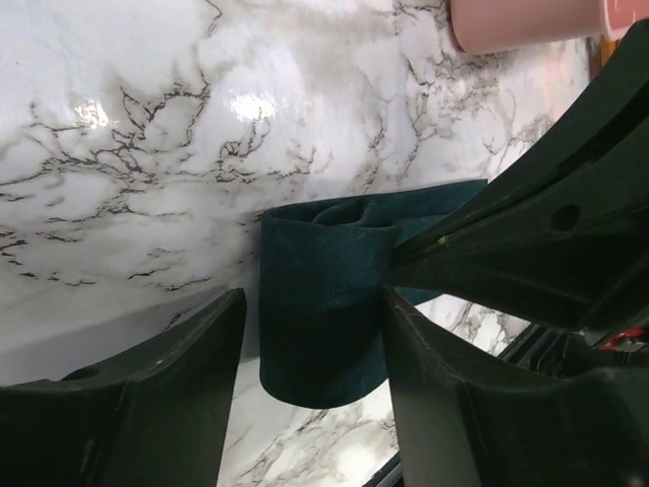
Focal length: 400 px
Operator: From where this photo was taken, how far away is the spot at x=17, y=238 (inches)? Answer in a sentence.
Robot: The spot at x=17, y=238 sits 4.2 in from the camera.
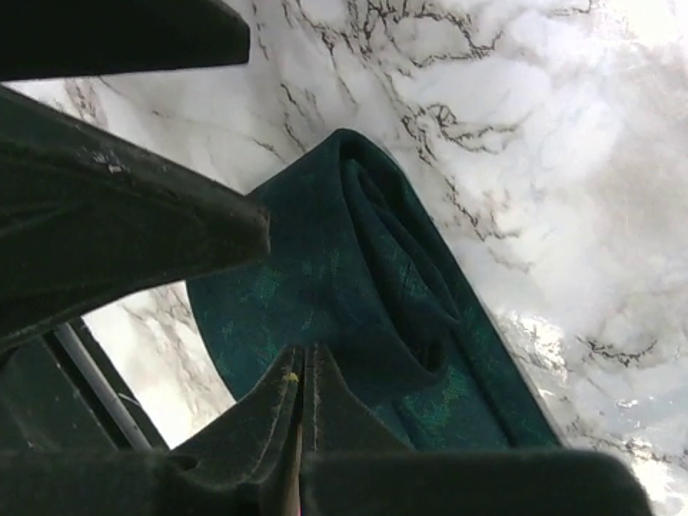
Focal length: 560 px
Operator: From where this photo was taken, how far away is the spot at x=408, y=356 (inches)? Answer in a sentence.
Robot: The spot at x=408, y=356 sits 5.7 in from the camera.
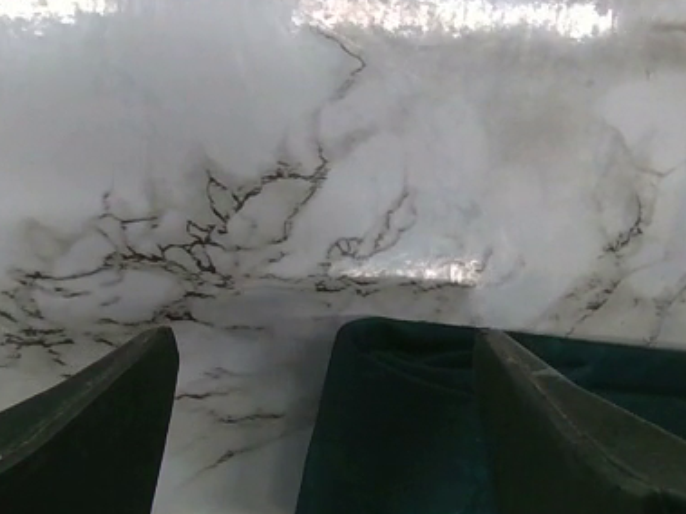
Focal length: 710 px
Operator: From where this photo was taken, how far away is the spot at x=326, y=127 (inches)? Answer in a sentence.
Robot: The spot at x=326, y=127 sits 7.0 in from the camera.
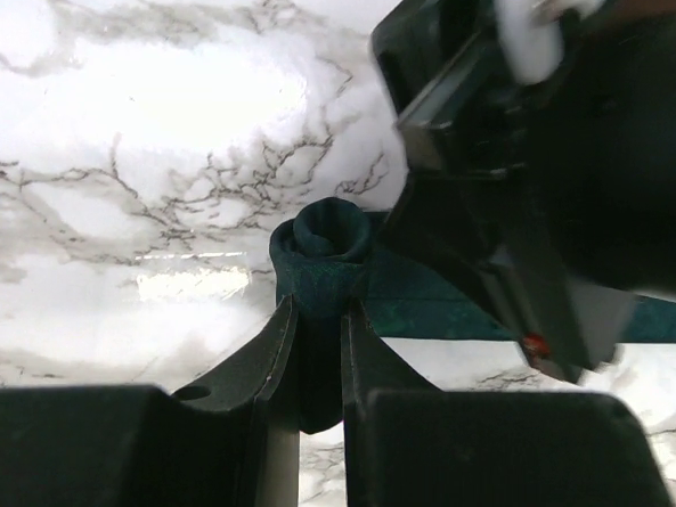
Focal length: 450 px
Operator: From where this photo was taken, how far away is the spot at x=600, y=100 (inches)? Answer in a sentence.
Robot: The spot at x=600, y=100 sits 3.0 in from the camera.
